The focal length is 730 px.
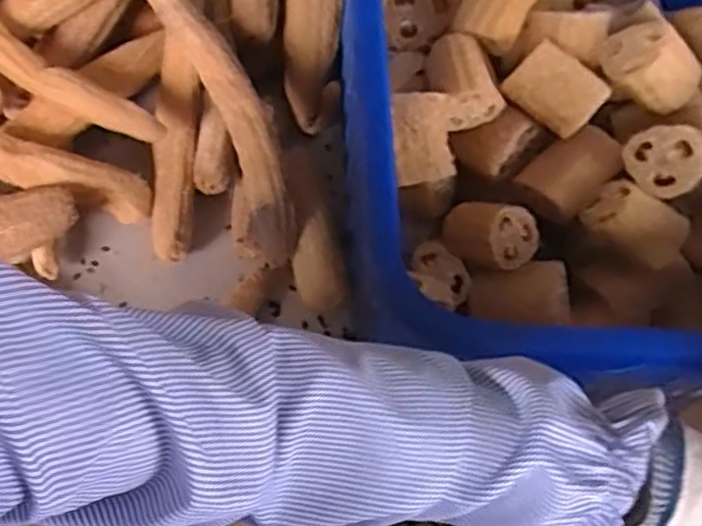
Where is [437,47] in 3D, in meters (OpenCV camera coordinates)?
(0.088, -0.242, 0.864)

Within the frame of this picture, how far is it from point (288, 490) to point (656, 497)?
159 millimetres

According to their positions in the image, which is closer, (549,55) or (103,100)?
(549,55)

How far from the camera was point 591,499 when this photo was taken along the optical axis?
0.346 meters

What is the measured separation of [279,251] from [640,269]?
1.397 feet

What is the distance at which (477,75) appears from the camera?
2.694 feet

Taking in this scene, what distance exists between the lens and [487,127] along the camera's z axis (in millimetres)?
859

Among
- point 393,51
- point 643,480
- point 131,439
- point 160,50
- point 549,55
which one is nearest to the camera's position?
point 131,439

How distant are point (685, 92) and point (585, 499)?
640 millimetres

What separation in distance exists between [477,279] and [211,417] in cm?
60.4

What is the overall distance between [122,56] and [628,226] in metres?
0.692

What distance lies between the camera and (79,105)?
0.948 metres

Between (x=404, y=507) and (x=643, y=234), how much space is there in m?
0.578

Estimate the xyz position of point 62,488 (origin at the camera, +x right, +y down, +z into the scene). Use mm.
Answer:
(-110, 86, 259)

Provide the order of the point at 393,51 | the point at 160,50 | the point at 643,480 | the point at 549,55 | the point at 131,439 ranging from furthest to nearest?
the point at 160,50, the point at 393,51, the point at 549,55, the point at 643,480, the point at 131,439

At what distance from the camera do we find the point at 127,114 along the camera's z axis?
95.3 cm

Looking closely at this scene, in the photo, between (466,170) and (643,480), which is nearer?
(643,480)

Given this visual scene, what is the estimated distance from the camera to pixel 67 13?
1006 millimetres

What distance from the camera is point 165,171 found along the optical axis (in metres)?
1.013

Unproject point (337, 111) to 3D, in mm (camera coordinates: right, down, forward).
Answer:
(-30, -235, 1161)

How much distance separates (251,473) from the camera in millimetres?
313

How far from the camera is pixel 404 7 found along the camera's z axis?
36.68 inches

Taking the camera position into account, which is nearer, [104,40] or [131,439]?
[131,439]
